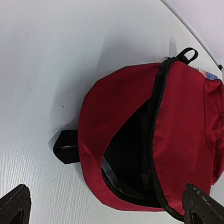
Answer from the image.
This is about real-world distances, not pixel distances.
- dist the spot at pixel column 131, row 198 to the spot at pixel column 61, row 152: 12.0 cm
- line length the black strap buckle located at column 66, row 146 to the spot at pixel column 35, row 207: 11.4 cm
- more distant of the spot at pixel column 61, row 152 / the spot at pixel column 87, row 90: the spot at pixel column 87, row 90
- the spot at pixel column 164, row 19 distance from lens: 45.1 cm
- distance from camera to the black strap buckle located at column 66, row 146: 25.7 cm
- the spot at pixel column 177, row 184 camera distance: 22.2 cm
